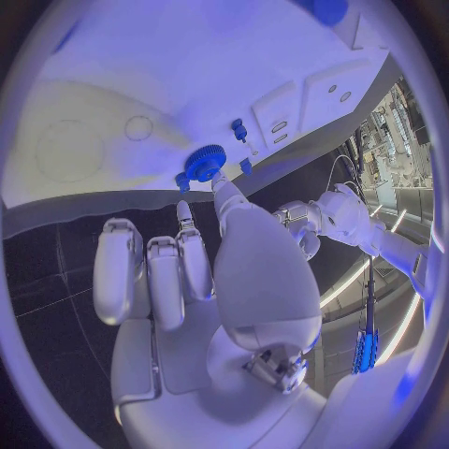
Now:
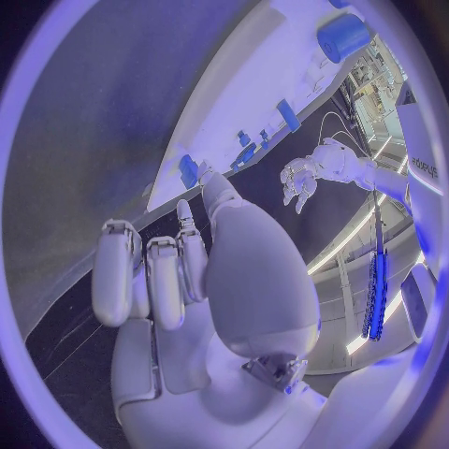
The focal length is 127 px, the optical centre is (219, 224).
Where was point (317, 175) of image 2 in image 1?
[321, 231]
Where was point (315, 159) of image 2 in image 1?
[324, 208]
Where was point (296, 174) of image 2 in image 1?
[293, 223]
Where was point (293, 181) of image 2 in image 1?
[287, 232]
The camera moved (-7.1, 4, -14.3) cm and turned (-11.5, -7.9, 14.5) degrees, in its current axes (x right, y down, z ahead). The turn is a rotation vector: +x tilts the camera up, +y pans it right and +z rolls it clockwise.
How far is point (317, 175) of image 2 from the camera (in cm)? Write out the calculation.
In image 1: (321, 231)
Lens distortion: too large to triangulate
Depth by eye ~ 32.7 cm
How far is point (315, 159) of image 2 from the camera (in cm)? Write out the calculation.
In image 1: (324, 208)
Lens distortion: too large to triangulate
Depth by eye ~ 31.2 cm
